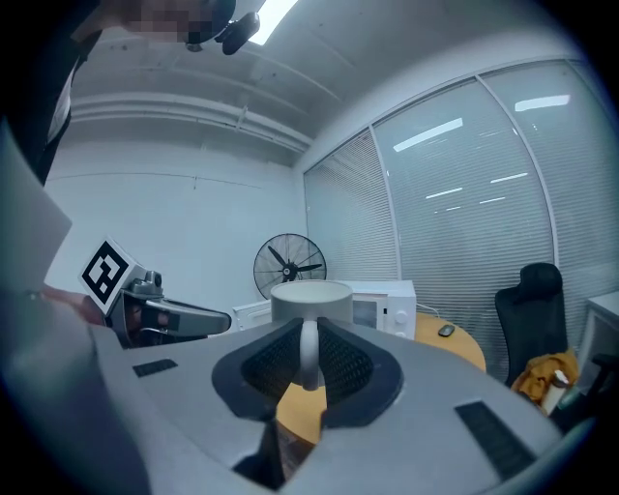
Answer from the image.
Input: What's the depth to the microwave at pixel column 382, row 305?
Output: 0.49 m
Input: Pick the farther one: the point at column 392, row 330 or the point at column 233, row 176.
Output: The point at column 233, row 176
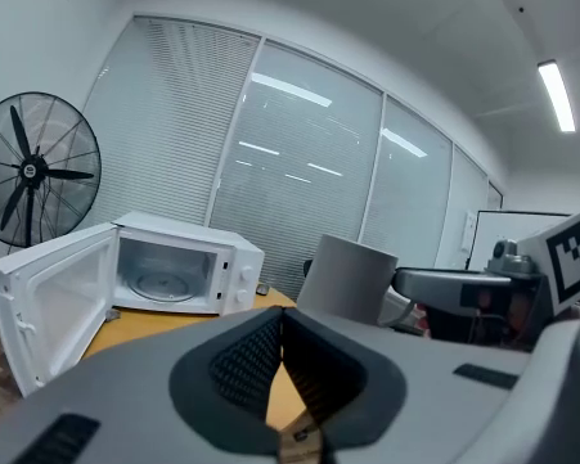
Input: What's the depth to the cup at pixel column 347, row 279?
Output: 0.16 m
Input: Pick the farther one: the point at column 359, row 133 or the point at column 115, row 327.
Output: The point at column 359, row 133
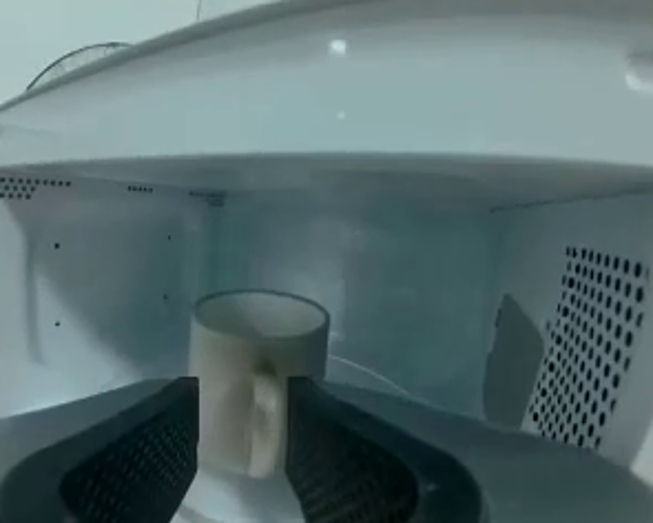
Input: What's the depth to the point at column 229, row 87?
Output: 0.07 m
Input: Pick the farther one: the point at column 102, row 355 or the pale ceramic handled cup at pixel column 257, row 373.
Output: The point at column 102, row 355
